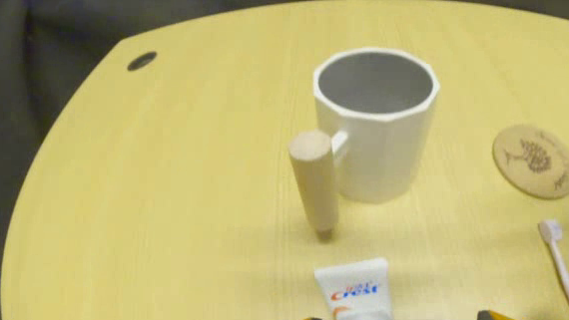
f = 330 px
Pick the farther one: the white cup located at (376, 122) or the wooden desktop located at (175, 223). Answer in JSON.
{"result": "wooden desktop"}
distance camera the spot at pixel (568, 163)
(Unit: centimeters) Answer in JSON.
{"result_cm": 23.3}
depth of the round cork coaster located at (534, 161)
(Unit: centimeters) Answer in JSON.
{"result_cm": 24.4}
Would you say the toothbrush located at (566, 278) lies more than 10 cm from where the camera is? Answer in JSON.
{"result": true}
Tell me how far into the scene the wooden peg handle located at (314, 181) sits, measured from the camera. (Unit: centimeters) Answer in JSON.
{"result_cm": 18.4}
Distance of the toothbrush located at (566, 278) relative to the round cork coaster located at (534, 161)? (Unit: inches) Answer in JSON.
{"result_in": 5.7}
